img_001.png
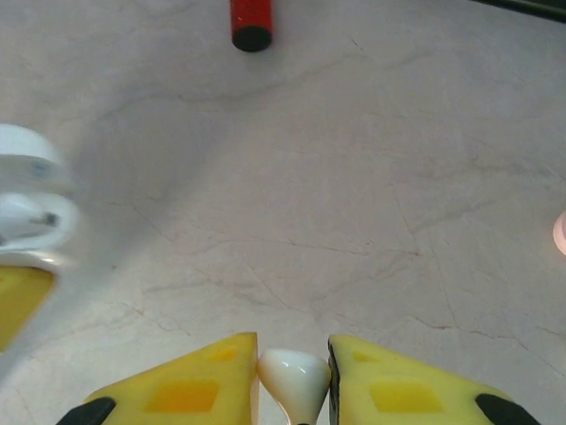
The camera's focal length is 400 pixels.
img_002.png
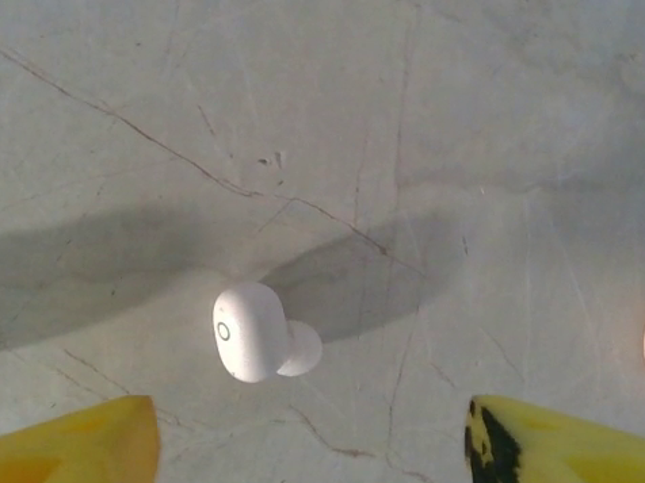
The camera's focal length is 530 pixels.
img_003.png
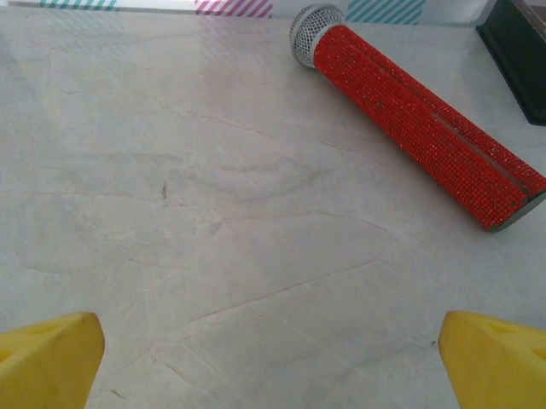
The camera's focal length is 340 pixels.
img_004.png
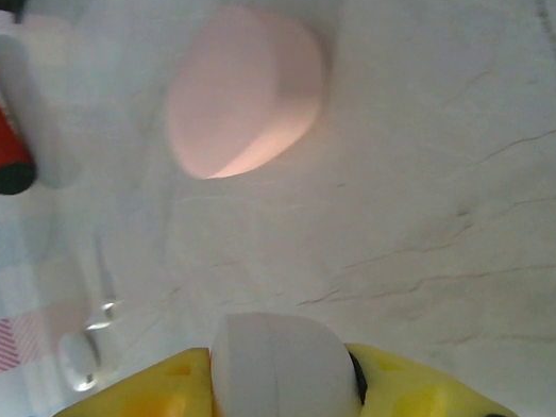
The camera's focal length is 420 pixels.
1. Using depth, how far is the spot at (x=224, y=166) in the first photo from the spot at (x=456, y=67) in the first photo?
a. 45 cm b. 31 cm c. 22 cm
c.
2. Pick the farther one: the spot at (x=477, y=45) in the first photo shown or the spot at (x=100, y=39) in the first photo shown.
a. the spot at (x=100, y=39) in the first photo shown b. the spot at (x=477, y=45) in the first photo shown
a.
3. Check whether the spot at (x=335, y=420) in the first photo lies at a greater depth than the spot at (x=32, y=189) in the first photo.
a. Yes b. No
b.
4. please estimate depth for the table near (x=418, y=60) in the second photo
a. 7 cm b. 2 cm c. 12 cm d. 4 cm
c.
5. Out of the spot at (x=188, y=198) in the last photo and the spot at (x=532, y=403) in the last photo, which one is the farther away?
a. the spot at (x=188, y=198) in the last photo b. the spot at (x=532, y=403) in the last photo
a.
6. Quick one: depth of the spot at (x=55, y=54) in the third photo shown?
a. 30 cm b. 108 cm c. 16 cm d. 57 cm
a.
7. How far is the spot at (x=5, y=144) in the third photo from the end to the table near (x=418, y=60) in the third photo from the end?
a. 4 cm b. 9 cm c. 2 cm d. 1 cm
b.
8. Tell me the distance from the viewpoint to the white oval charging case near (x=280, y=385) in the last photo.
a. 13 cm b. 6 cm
b.
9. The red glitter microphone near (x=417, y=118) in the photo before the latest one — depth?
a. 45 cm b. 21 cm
b.
